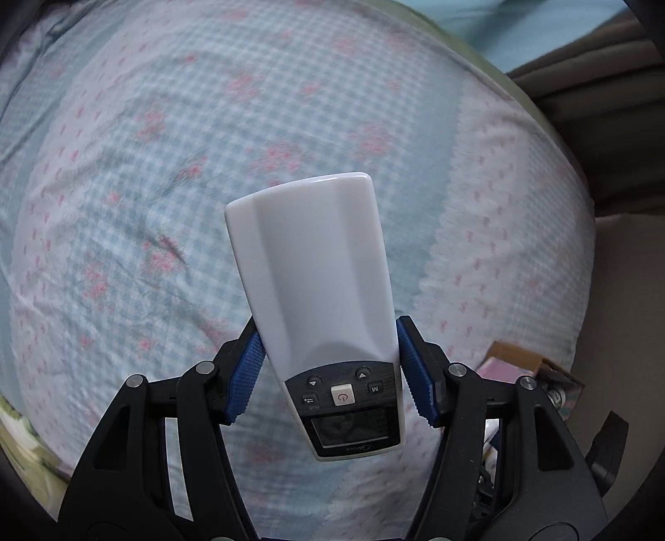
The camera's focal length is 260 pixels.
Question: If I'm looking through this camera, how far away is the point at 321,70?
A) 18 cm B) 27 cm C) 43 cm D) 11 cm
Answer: B

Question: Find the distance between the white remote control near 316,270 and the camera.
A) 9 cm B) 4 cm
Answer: A

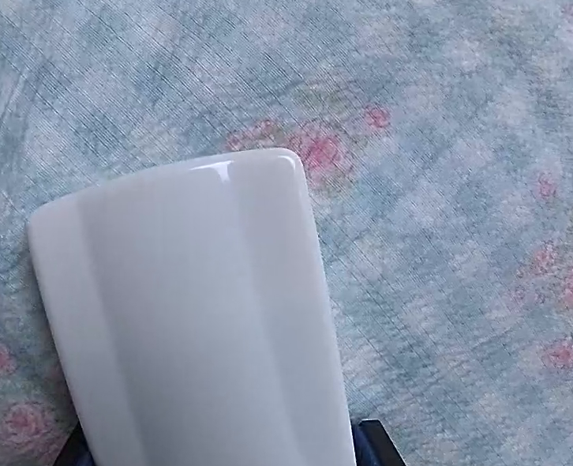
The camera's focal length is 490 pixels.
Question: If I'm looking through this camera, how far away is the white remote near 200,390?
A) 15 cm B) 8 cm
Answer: B

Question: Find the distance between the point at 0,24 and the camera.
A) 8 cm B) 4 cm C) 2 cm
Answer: A

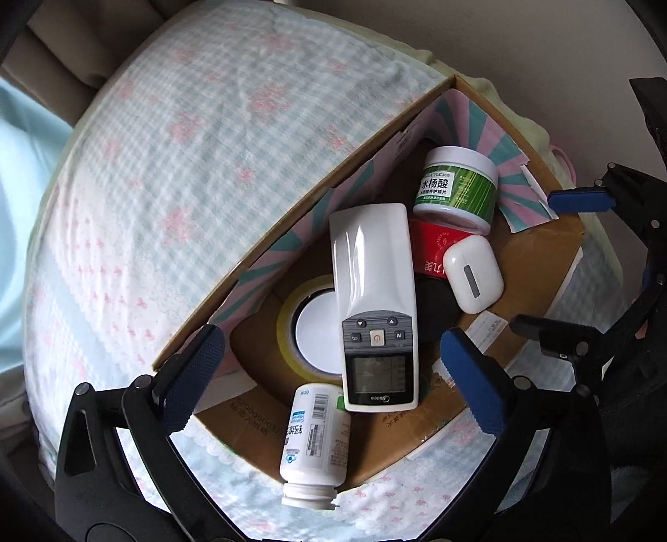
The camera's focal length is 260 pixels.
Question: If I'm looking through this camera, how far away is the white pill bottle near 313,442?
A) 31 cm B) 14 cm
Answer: B

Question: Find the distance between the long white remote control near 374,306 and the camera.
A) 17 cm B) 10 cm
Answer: A

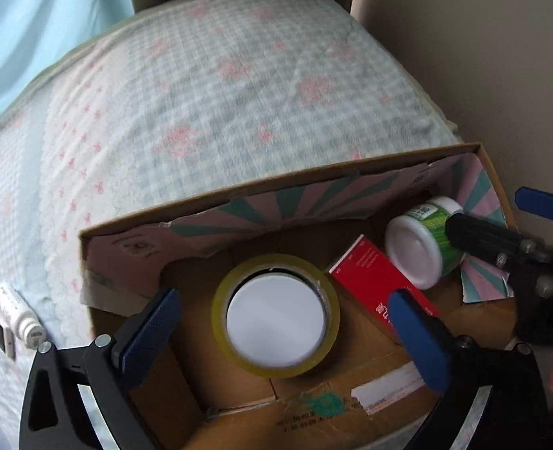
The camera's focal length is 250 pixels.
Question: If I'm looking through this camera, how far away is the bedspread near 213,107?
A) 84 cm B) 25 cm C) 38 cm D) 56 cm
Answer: B

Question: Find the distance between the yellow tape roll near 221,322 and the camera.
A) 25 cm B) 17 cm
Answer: B

